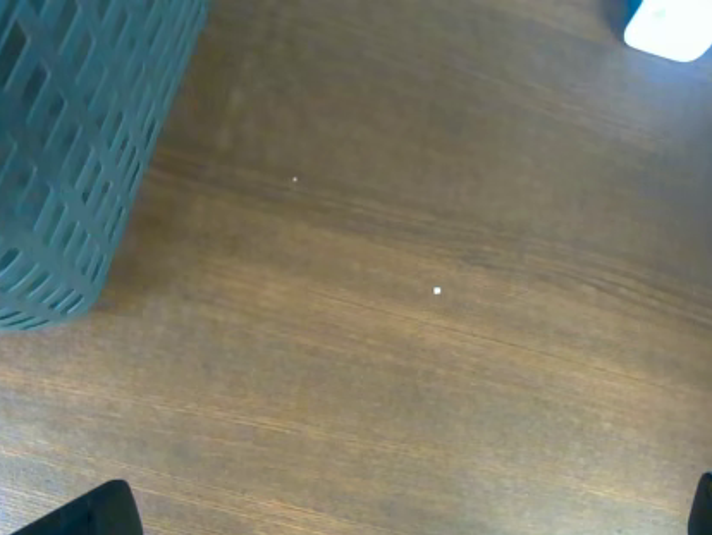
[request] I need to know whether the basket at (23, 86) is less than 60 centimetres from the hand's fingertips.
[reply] yep
